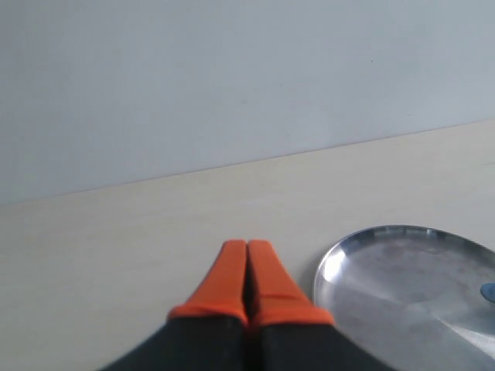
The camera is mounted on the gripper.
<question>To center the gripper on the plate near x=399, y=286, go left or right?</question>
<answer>Relative to the gripper, the plate near x=399, y=286 is on the right.</answer>
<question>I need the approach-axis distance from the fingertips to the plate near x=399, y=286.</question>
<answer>Measured along the approach axis, the fingertips are short of the plate near x=399, y=286 by 28.3 cm.</answer>
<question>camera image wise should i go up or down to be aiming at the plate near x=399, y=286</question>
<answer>Pointing the TCP at the plate near x=399, y=286 means moving it in the image down.</answer>
